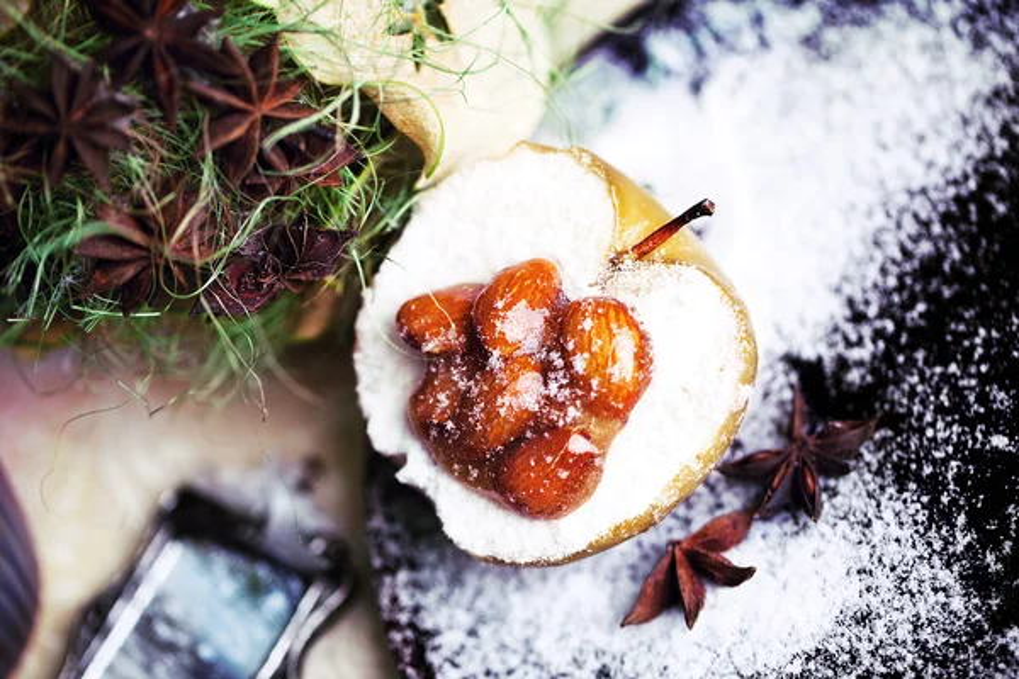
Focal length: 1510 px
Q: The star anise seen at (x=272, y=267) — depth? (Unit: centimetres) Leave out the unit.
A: 26.3
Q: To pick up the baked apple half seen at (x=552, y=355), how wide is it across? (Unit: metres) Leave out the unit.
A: 0.072
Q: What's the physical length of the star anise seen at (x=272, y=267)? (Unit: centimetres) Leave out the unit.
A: 3.1
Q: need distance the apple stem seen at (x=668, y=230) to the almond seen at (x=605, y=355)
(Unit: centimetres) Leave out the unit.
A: 2.5
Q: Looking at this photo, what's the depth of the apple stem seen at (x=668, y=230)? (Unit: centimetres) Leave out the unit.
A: 25.7
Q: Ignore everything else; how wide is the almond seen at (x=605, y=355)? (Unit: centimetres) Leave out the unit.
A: 1.5
